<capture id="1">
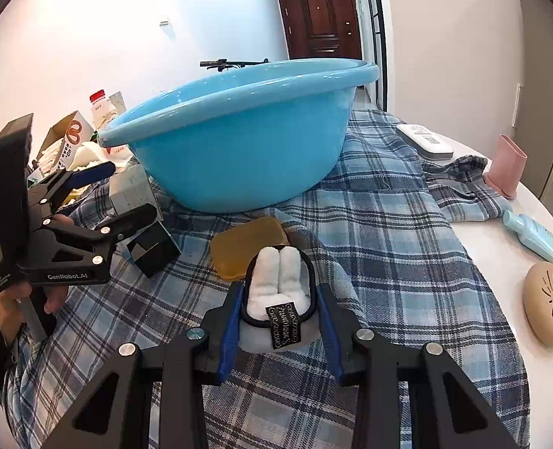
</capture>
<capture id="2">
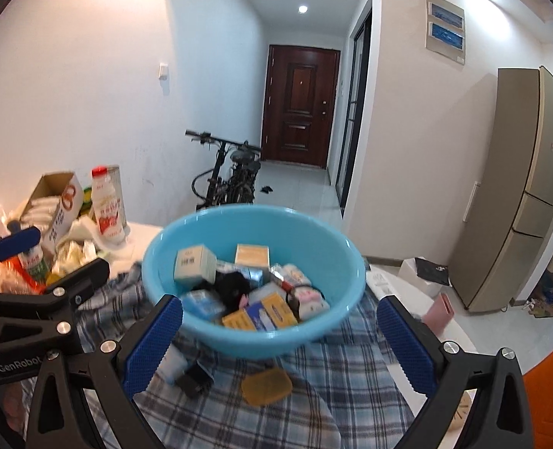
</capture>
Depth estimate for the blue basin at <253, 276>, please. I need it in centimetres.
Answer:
Somewhere near 35.6 centimetres.
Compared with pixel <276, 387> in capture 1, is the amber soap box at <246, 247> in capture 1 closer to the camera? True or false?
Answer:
False
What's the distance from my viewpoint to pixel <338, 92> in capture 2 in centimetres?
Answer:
About 327.0 centimetres from the camera.
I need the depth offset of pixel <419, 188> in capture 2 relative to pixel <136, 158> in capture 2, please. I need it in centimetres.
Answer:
It's 29.3 centimetres farther away.
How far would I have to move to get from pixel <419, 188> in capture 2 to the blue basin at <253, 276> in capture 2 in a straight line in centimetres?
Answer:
Just about 146.7 centimetres.
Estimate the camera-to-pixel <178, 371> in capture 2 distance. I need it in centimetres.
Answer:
It's roughly 23.5 centimetres from the lens.
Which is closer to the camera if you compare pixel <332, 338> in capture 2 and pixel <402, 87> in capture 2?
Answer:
I'd say pixel <332, 338> in capture 2.
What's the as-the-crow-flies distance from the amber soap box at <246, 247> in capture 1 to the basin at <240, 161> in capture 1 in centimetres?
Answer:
Somewhere around 6.3 centimetres.
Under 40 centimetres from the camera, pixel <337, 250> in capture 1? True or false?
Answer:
True
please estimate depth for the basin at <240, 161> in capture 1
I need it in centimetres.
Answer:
I'd say 16.3 centimetres.
